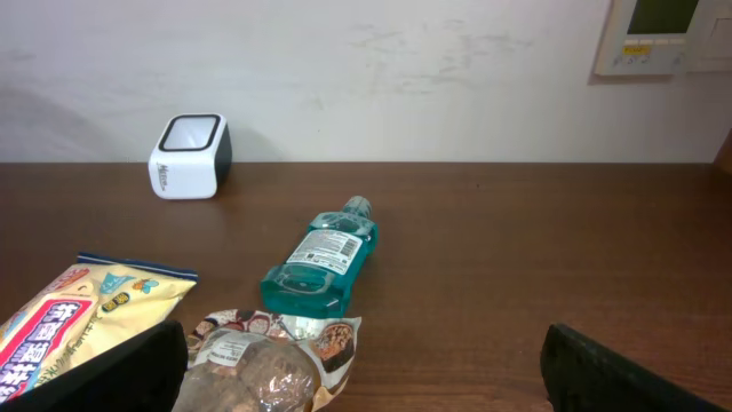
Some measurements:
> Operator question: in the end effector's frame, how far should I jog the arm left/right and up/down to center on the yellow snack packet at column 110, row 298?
205 mm to the left, then 121 mm down.
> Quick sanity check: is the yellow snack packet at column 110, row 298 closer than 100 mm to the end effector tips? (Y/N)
N.
